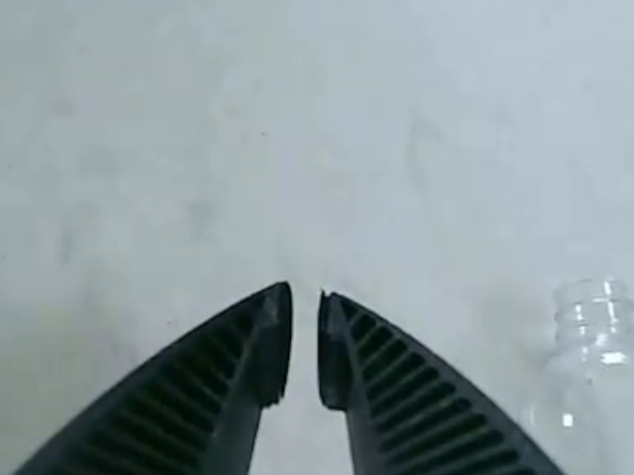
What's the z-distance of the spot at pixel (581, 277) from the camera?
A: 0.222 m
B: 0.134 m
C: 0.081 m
A: 0.222 m
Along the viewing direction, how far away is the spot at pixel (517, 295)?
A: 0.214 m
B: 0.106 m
A: 0.214 m
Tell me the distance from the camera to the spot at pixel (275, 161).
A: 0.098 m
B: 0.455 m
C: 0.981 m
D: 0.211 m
D: 0.211 m
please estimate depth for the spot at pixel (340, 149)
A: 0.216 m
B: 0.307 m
A: 0.216 m
